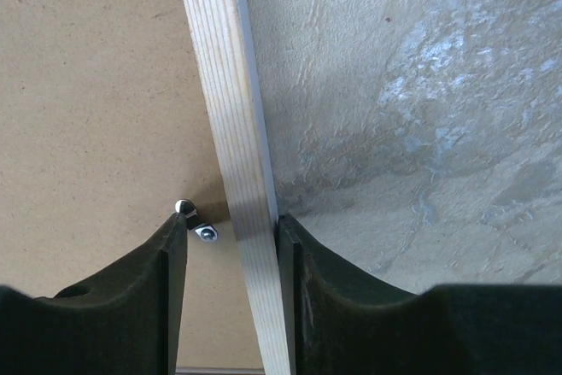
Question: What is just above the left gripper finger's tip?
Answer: It's a small, shiny metal piece with two rounded ends, perhaps a bit of hardware.

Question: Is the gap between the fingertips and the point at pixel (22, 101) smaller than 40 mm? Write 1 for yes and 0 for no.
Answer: 0

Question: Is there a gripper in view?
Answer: Yes, a black one.

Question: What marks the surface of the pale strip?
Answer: It has fine lines of grain running along its length.

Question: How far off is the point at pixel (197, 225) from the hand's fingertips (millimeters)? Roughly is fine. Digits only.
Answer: 21

